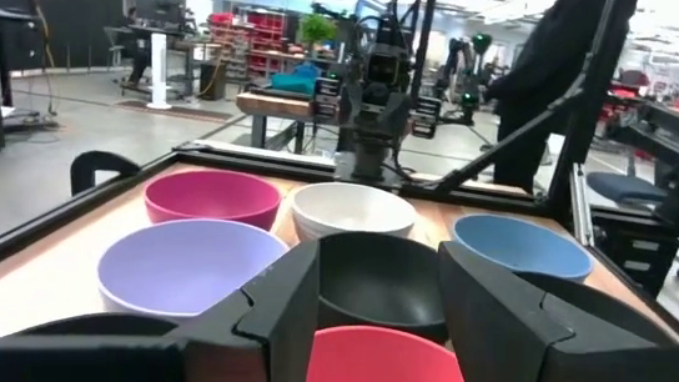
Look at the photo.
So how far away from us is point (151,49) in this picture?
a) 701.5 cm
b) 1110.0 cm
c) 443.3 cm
c)
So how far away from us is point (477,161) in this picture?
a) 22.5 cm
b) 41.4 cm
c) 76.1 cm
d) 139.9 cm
c)
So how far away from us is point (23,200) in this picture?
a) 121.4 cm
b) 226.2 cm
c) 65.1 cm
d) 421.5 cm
b)
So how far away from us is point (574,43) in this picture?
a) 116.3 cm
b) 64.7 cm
a)
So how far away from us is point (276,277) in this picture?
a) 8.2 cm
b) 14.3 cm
a)
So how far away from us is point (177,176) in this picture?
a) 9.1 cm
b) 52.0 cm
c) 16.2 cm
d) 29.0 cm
b)
